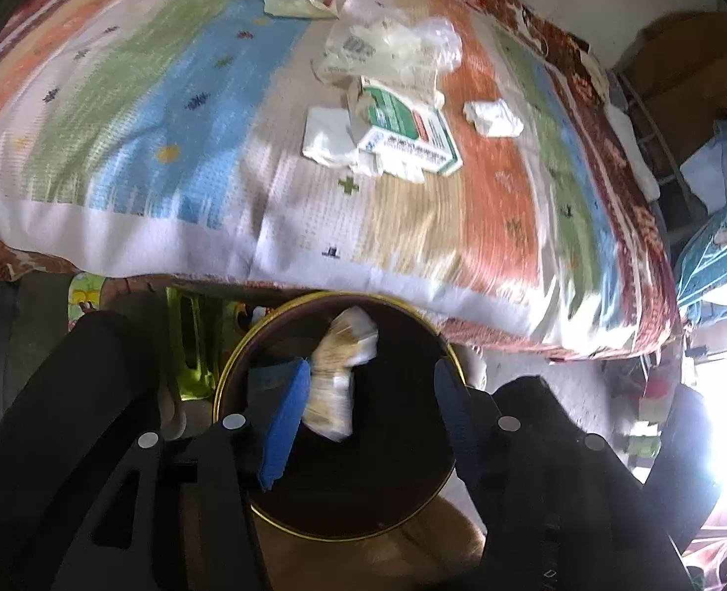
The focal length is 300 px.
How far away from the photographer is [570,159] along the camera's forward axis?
0.44 m

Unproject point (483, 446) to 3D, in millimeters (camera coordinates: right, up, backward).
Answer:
(30, -39, -66)

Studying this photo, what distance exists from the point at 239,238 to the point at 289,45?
230 millimetres

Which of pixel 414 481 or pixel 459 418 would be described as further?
pixel 414 481

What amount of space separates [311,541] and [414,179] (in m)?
0.40

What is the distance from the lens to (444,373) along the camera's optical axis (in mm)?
101

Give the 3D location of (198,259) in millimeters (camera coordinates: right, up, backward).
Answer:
(-121, 26, -199)

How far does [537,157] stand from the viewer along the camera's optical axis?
1.228 feet

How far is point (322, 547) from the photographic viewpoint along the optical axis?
0.26m

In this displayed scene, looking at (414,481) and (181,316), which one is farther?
(181,316)

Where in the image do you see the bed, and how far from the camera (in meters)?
[180,153], 0.174 meters

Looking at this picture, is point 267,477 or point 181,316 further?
point 181,316

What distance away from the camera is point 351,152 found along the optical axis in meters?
0.21

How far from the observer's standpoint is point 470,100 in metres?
0.34

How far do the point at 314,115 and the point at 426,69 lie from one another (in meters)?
0.10

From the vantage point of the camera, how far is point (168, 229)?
175 millimetres

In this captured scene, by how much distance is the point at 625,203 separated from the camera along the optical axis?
20.44 inches

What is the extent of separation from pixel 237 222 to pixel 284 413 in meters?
0.15
